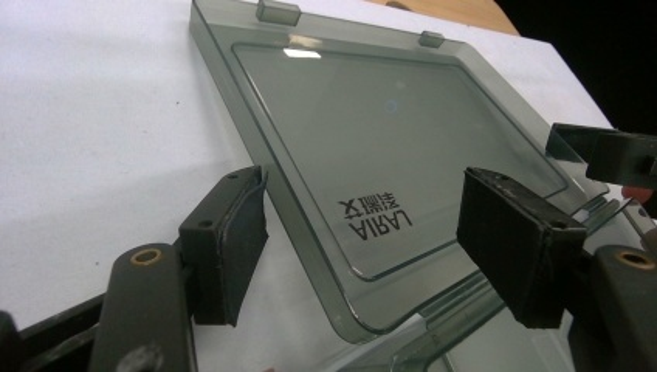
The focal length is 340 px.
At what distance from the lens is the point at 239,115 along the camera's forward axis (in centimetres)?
11.9

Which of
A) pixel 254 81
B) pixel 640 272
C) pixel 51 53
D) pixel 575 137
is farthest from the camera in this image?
pixel 575 137

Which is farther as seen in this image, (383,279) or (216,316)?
(383,279)

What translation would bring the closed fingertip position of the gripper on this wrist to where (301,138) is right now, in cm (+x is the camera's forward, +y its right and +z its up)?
(1.7, -2.0, 2.0)

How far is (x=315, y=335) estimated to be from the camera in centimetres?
10.4

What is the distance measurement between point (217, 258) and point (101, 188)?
5.5cm

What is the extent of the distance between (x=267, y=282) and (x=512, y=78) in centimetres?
29.5

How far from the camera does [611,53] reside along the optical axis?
0.736 m

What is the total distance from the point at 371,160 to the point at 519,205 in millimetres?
81

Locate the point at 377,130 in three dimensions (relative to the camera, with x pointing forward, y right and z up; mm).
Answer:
(160, 23, 26)

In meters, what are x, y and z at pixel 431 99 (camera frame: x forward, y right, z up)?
(0.201, 0.062, 0.052)

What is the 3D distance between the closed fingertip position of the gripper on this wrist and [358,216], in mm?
13

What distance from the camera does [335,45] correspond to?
0.180 m

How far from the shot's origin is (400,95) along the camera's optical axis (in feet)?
0.612

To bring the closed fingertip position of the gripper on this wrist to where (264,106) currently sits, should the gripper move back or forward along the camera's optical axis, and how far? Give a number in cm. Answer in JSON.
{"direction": "forward", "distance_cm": 2.2}

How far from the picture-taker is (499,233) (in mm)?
74

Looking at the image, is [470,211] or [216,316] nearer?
[216,316]

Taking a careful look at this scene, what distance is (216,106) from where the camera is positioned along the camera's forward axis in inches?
4.91

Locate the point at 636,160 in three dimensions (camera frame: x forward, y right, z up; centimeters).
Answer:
(17.8, 16.5, 1.4)

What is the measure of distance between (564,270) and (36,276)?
0.112m

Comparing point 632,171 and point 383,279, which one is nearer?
point 383,279

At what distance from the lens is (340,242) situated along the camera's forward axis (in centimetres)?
10.9

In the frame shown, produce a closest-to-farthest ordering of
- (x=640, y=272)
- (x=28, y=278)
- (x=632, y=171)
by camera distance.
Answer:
1. (x=640, y=272)
2. (x=28, y=278)
3. (x=632, y=171)

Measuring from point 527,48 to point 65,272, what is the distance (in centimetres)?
43.0

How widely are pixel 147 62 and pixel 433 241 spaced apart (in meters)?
0.125

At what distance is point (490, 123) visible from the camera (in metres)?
0.222

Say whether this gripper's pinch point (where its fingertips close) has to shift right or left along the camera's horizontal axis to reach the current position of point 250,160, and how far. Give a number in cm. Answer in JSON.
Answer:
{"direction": "left", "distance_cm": 3.8}
